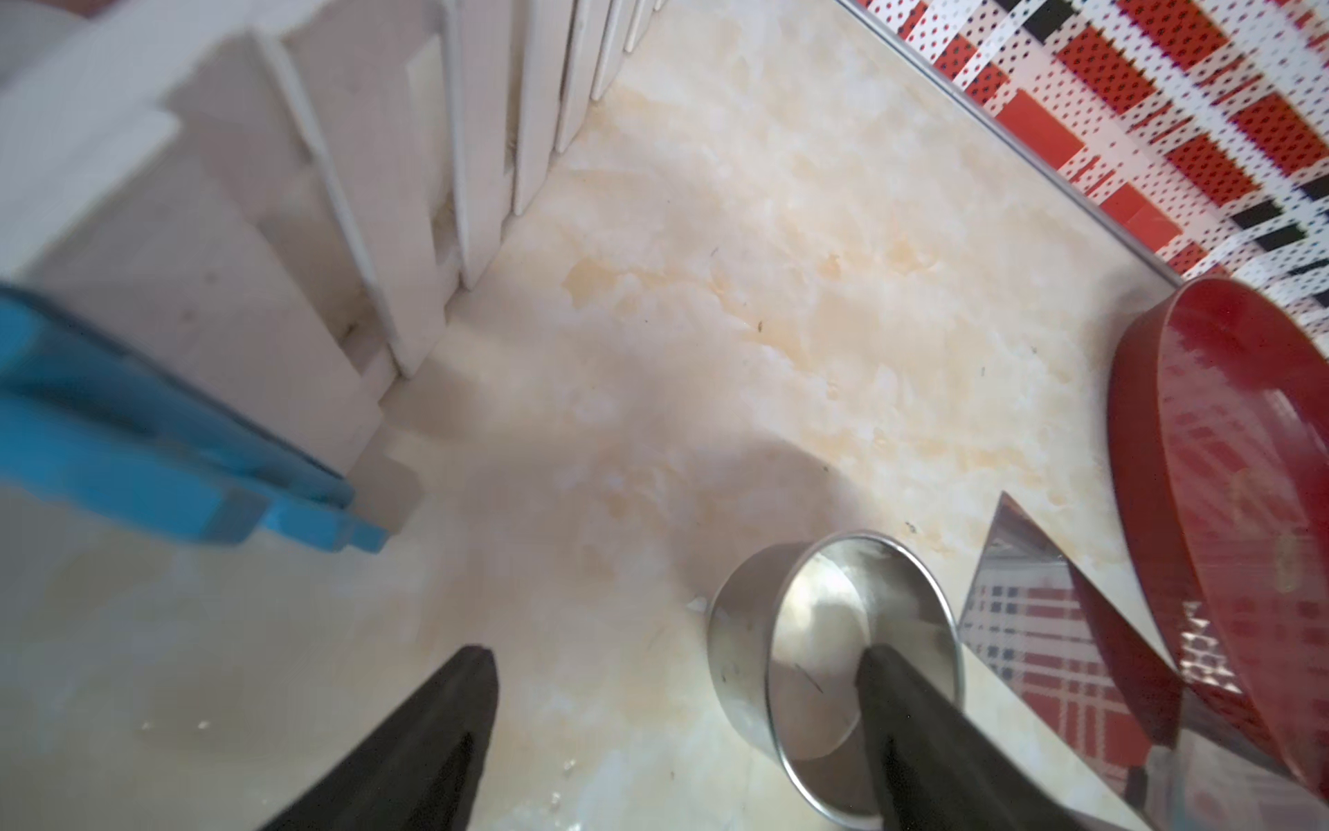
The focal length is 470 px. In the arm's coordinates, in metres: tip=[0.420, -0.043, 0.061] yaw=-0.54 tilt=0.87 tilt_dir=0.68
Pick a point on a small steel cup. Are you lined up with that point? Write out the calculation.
Small steel cup: at (748, 647)
Going straight down, the gripper lands at: (606, 645)
Offset right in the image ≈ 0.034 m
Offset up in the image ≈ 0.000 m
Image right, in the arm's axes = (cos(yaw), sin(yaw)) = (cos(-0.54), sin(-0.54)) = (0.858, -0.514)
Image up, in the arm's axes = (-sin(yaw), cos(yaw)) = (0.514, 0.858)
Move = offset right × image right + offset up × image up = 0.034 × (0.858, -0.514) + 0.000 × (0.514, 0.858) = (0.029, -0.017) m
New position = tip + move = (0.420, -0.043) + (0.029, -0.017) = (0.449, -0.060) m
Distance to move = √(0.029² + (-0.017)²) = 0.034 m
Lined up (within 0.02 m)? 0.034 ≥ 0.02, so no
